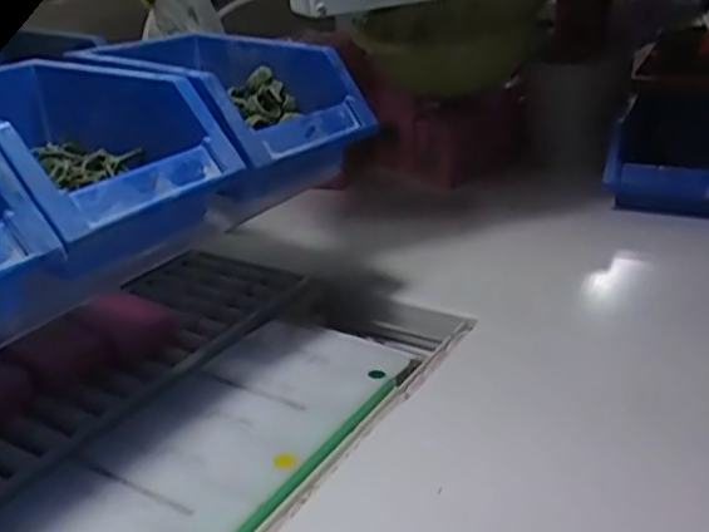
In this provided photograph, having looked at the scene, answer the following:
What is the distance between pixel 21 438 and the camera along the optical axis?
0.437 m

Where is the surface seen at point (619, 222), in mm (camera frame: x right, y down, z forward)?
(250, -41, 702)

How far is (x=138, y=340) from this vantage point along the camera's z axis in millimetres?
520

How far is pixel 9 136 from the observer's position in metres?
0.338

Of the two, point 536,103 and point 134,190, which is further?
point 536,103

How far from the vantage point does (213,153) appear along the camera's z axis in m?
0.417

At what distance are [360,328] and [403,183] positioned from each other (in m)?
0.281

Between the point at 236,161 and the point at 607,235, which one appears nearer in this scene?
the point at 236,161

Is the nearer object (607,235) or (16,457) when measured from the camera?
(16,457)

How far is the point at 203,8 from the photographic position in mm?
699

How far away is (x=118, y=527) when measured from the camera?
354mm

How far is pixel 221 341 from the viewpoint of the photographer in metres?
0.517

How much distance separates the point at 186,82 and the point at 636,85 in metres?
0.568

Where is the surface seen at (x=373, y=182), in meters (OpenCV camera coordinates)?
(0.021, -0.092, 0.824)

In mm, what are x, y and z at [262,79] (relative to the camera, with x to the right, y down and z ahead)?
(-63, -128, 513)

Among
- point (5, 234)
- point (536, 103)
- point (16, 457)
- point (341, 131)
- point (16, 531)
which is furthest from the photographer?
point (536, 103)

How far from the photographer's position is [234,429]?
0.420 meters

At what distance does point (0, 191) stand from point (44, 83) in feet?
0.613

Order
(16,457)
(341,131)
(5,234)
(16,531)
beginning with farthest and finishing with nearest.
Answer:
1. (341,131)
2. (16,457)
3. (16,531)
4. (5,234)

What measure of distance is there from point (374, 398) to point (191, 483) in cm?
11.9

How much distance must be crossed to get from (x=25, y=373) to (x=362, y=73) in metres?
0.524

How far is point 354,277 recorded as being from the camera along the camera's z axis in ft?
2.023

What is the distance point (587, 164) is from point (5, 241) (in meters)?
0.654
